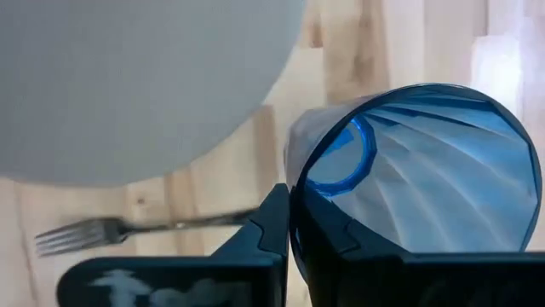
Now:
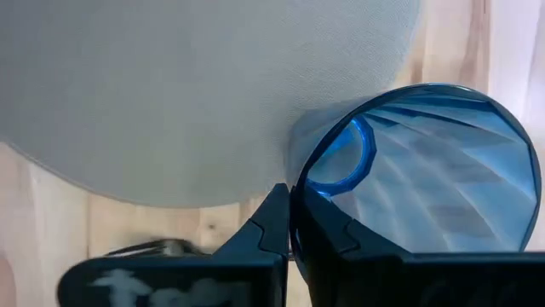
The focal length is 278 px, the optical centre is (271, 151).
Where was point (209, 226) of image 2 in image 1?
[137, 201]
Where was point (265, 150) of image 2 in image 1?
[180, 122]
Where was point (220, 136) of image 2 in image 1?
[136, 113]
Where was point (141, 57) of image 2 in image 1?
[49, 45]
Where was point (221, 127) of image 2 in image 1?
[136, 104]
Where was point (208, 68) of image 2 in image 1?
[115, 49]
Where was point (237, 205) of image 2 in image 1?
[161, 177]
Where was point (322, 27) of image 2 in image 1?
out of view
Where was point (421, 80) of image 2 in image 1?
[321, 41]
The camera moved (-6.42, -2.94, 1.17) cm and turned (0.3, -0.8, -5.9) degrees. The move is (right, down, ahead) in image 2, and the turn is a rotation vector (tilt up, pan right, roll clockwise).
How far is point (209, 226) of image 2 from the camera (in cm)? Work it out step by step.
In image 1: (137, 201)
Lens distortion: small
Corrected for the turn = (137, 201) rotated by (-0.3, 0.8, 5.9) degrees = (137, 188)
Parallax in x = 137 − 209 = -72 px
Pixels from centre = 137 − 271 = -134 px
Depth = (focal length × move right − pixels from centre × move ahead) ÷ parallax = (278 × (-6.42) − (-134) × 1.17) ÷ (-72) = (-1784.76 − (-156.78)) ÷ (-72) = -1627.98 ÷ (-72) = 22.6 cm
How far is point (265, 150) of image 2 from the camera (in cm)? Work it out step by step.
In image 1: (180, 122)
Lens distortion: small
Corrected for the turn = (180, 122) rotated by (-0.3, 0.8, 5.9) degrees = (188, 115)
Parallax in x = 188 − 265 = -77 px
Pixels from centre = 188 − 271 = -83 px
Depth = (focal length × move right − pixels from centre × move ahead) ÷ parallax = (278 × (-6.42) − (-83) × 1.17) ÷ (-77) = (-1784.76 − (-97.11)) ÷ (-77) = -1687.65 ÷ (-77) = 21.9 cm
